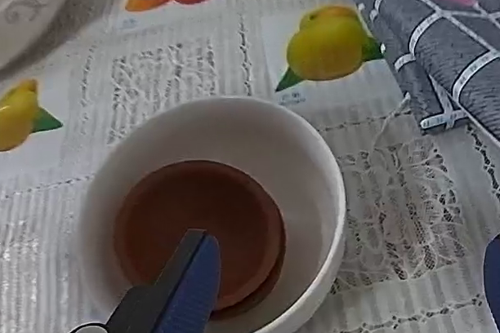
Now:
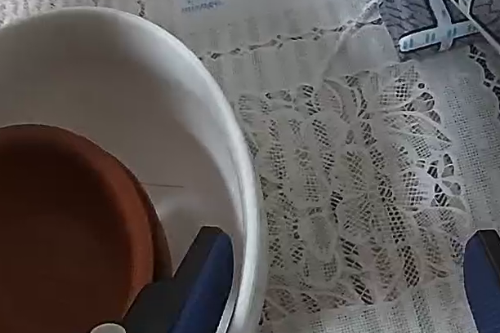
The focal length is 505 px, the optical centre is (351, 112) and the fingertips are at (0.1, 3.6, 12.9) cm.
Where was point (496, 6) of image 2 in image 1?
[471, 97]
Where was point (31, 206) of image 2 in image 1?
[199, 210]
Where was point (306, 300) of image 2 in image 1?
[363, 277]
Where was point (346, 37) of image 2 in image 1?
[388, 123]
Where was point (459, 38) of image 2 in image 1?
[458, 120]
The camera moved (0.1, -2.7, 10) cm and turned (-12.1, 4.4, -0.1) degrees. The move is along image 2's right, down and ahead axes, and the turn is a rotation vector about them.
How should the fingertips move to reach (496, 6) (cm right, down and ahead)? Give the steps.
Match in image 1: (471, 97)
Lens distortion: small
Corrected for the turn = (471, 97) rotated by (12.1, -4.4, 0.1) degrees = (434, -11)
Disparity in x = 434 - 496 = -62 px
Pixels from centre = 434 - 351 = 83 px
Depth = (focal length * move right - pixels from centre * move ahead) / disparity = (505 * 0.1 - 83 * 10) / (-62) = (50.5 - 830) / (-62) = -779.5 / (-62) = 12.6 cm
Right of the camera: about 3.8 cm
Down from the camera: about -2.7 cm
From the fingertips = (right, down, depth) - fingertips = (3.8, -2.7, 12.6) - (0.1, 3.6, 12.9) = (3.7, -6.3, -0.3) cm
Between the fingers? no
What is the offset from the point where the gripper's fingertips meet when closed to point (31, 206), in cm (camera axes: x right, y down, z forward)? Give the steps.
Match in image 1: (199, 210)
Lens distortion: too large to triangulate
Depth: about 11.3 cm
Right of the camera: about -8.5 cm
Down from the camera: about 2.5 cm
From the fingertips = (right, down, depth) - fingertips = (-8.5, 2.5, 11.3) - (0.1, 3.6, 12.9) = (-8.6, -1.1, -1.6) cm
Between the fingers? no
